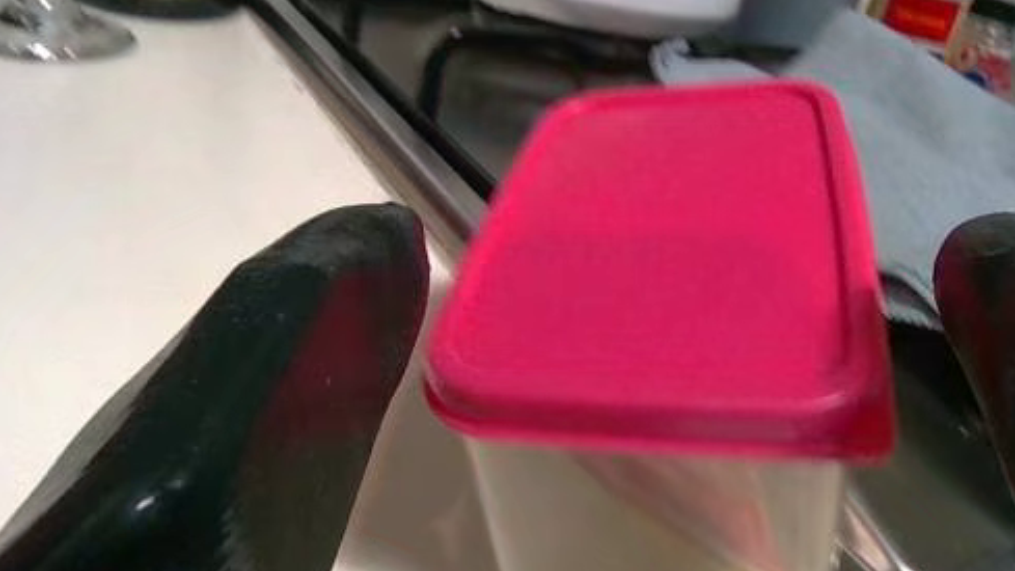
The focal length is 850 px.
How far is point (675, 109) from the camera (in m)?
0.176
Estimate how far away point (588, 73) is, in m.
0.396
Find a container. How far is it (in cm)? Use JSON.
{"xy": [665, 351], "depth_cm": 11.2}
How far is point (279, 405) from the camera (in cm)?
6.3
